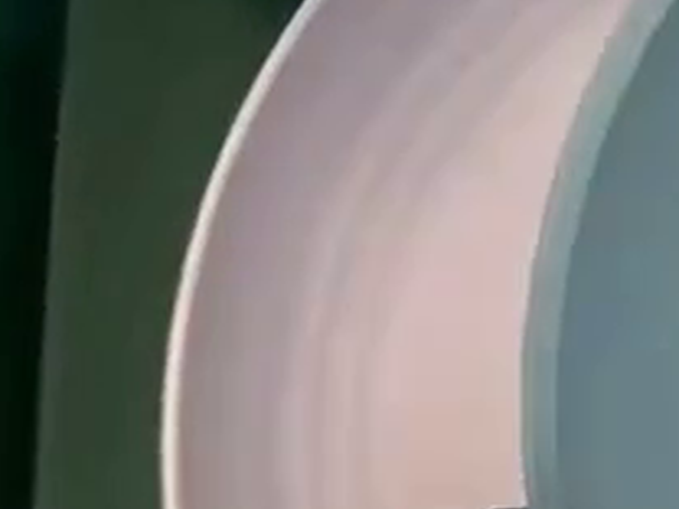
<question>Where in the image can you see a lavender plate? Return JSON.</question>
<answer>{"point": [350, 363]}</answer>
<question>Say the depth of the surface at <426, 73>. [mm] Return JSON.</question>
<answer>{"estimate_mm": 176}</answer>
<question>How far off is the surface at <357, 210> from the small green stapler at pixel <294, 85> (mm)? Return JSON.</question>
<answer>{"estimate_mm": null}</answer>
<question>distance between the surface at <190, 203> and the surface at <37, 422> (mm)? Return JSON.</question>
<answer>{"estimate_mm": 49}</answer>
